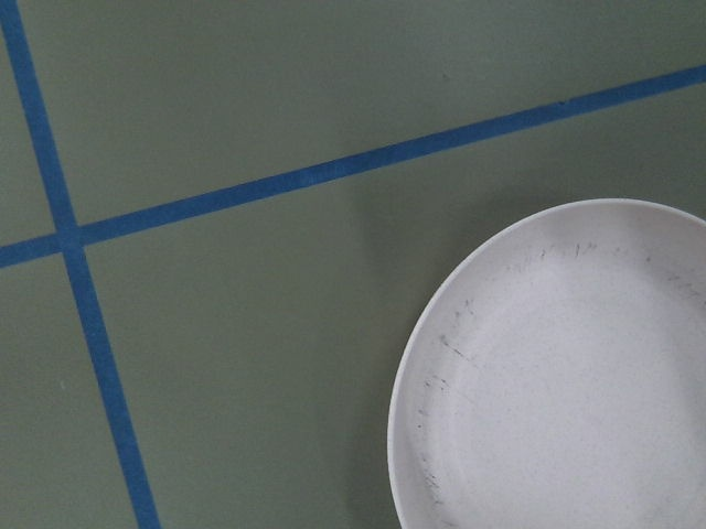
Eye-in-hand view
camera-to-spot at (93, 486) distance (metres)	0.242
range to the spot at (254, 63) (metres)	0.262
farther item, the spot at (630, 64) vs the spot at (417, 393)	spot at (630, 64)
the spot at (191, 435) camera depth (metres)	0.248
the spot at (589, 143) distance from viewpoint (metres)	0.280
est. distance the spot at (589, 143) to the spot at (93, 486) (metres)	0.307
